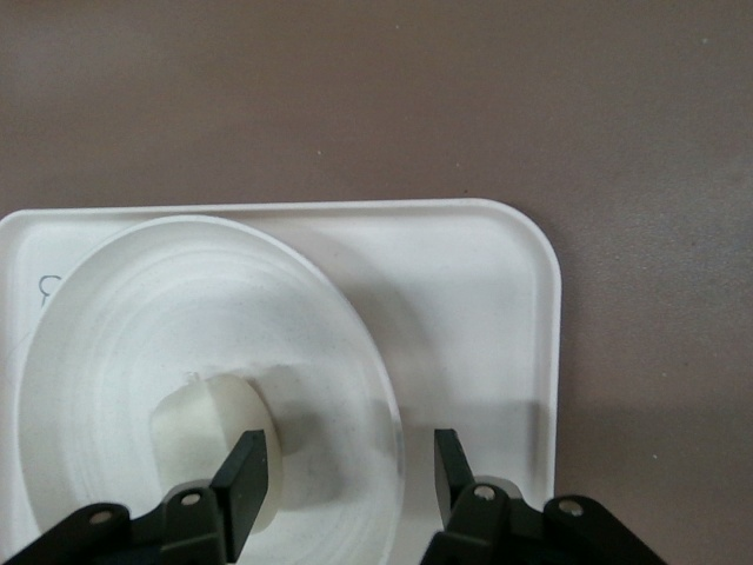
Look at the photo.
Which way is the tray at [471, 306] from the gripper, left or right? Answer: Right.
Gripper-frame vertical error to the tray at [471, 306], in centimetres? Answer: Up by 4.8 cm.
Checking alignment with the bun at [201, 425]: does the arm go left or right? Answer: Left.
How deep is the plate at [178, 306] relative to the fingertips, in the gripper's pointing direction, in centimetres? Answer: 6.4 cm.
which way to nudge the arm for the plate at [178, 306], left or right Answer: Left.
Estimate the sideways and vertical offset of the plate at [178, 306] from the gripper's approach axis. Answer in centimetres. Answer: Left by 8.7 cm and up by 4.2 cm.
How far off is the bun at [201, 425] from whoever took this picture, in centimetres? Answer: 18.2 cm.
